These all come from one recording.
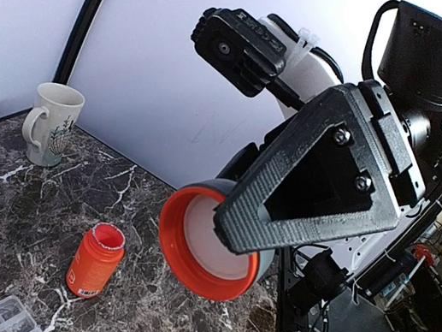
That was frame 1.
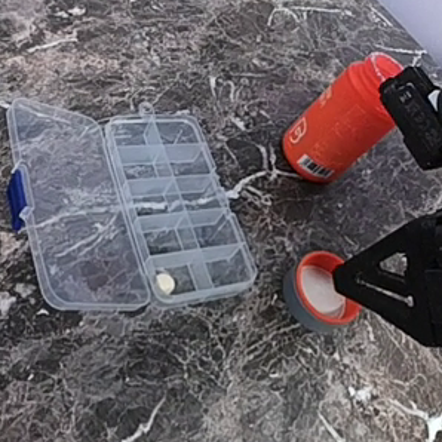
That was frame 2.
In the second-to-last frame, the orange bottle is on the left.
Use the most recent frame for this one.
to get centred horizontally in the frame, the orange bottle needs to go left.
